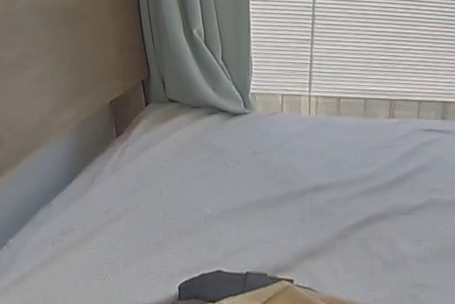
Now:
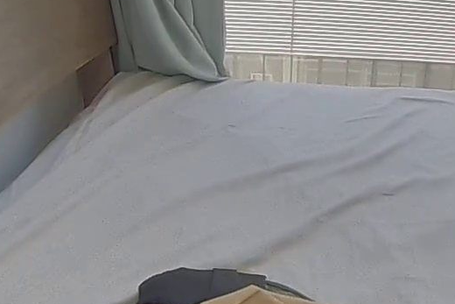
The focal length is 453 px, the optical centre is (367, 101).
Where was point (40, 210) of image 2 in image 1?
[82, 223]
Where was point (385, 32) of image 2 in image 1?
[401, 67]
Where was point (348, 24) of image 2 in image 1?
[367, 60]
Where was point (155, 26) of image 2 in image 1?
[186, 61]
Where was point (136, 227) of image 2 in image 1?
[173, 238]
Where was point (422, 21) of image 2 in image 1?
[436, 56]
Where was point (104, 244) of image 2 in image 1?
[143, 253]
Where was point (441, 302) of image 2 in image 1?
out of view
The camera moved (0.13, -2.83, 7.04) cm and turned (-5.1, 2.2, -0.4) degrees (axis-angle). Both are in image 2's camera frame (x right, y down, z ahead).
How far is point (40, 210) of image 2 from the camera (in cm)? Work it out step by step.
Same point in image 1: (82, 223)
Lens distortion: too large to triangulate
Depth by eye ≈ 61.6 cm
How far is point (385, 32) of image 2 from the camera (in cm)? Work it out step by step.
Same point in image 1: (401, 67)
Lens distortion: small
With the camera's turn undone = (401, 67) rotated by (5.1, -2.2, 0.4) degrees = (384, 26)
Parallax in y = 26 - 32 = -6 px, too small to triangulate
Depth by eye ≈ 145.4 cm
